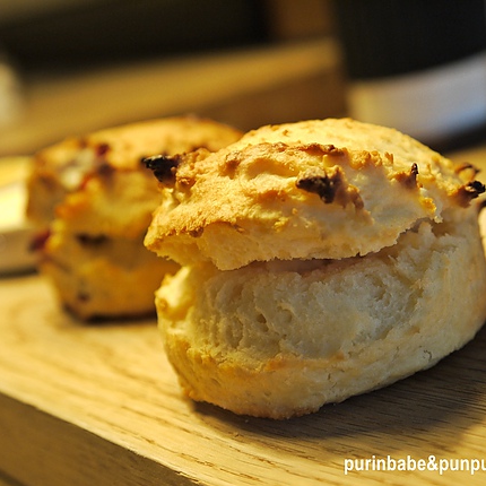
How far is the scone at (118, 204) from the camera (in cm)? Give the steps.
Edge pixels: (237, 131), (66, 310)
Actual size ≈ 7.2 cm
Size in pixels = √((237 - 66)² + (310 - 131)²) = 248 px
Focal length ≈ 820 px
Distance from the camera = focal length · actual size / size in pixels = 820 · 7.2 / 248 = 23.8 cm
